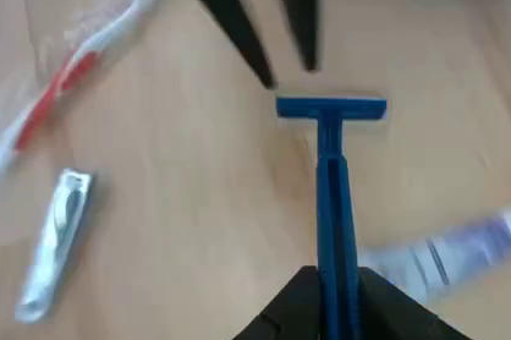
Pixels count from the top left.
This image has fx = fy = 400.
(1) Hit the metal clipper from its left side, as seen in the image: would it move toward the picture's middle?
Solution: Yes.
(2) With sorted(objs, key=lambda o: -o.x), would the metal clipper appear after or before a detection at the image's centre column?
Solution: After.
